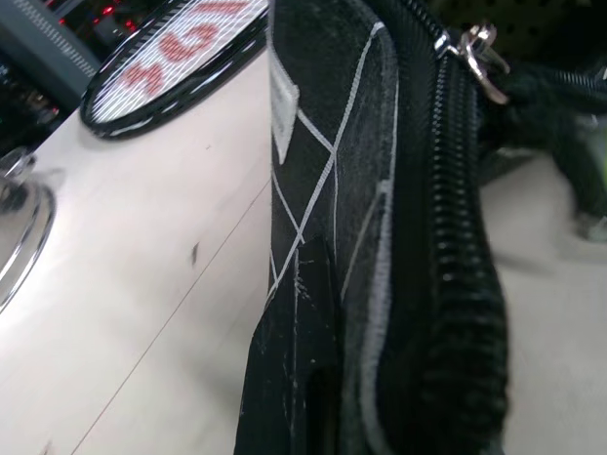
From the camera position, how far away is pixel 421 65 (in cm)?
6.6

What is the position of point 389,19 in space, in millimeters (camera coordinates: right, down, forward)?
(16, -40, 72)

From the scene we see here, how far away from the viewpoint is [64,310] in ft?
0.821

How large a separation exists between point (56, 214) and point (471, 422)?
38.2 cm

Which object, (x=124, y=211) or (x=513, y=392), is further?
(x=124, y=211)

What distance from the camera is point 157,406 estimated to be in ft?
0.556

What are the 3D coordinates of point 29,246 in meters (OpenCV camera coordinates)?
(-0.208, 0.014, 0.289)

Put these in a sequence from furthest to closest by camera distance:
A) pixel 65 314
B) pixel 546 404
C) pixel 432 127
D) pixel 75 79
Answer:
pixel 75 79
pixel 65 314
pixel 546 404
pixel 432 127

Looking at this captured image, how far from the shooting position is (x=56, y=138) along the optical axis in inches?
18.38

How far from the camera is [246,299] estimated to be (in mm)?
182

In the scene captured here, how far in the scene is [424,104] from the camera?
0.063 m

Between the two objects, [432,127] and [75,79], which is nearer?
[432,127]

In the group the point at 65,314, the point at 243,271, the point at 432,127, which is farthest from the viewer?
the point at 65,314

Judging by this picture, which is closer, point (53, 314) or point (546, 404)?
point (546, 404)

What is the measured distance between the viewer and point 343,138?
0.090 meters

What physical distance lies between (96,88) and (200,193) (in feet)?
0.912

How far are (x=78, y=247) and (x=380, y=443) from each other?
304mm

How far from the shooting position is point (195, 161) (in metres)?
0.278

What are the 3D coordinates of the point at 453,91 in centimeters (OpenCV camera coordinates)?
(2.4, -2.2, 6.2)

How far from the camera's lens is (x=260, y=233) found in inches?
8.03

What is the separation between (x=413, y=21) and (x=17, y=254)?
321 millimetres

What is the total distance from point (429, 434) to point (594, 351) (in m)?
0.096
